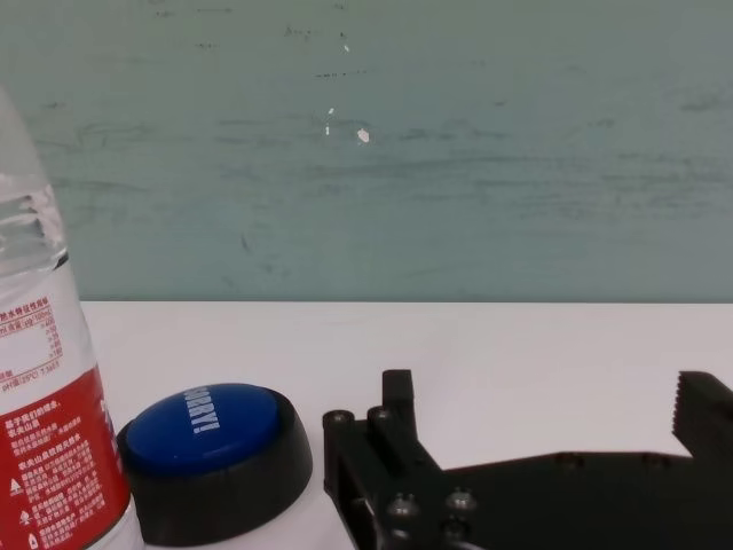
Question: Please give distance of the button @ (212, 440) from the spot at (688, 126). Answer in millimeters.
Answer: 335mm

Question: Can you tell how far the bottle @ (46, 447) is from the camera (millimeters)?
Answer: 209mm

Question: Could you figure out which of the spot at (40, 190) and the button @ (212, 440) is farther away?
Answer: the button @ (212, 440)

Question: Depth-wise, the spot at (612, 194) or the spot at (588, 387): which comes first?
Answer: the spot at (588, 387)

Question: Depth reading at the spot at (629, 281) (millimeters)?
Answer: 470mm

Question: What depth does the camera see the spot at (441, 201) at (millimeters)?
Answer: 482mm

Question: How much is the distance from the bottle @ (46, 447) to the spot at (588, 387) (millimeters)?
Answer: 265mm

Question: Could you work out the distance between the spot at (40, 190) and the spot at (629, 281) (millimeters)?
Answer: 377mm

